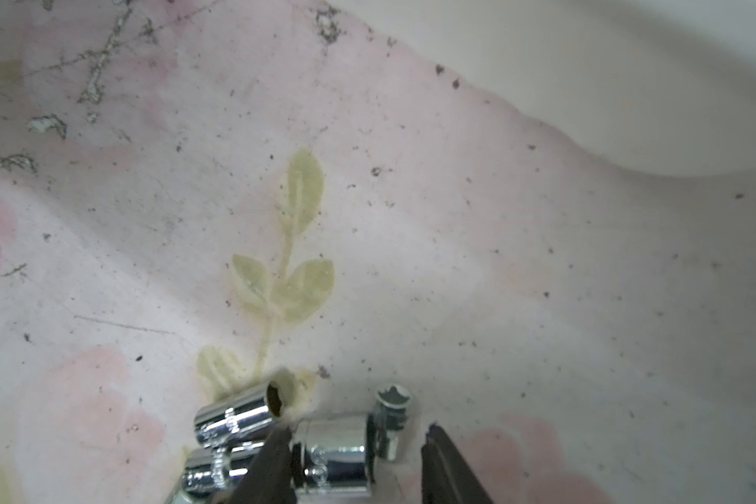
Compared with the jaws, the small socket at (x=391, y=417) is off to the right.
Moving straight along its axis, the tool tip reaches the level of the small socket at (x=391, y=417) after 0.012 meters.
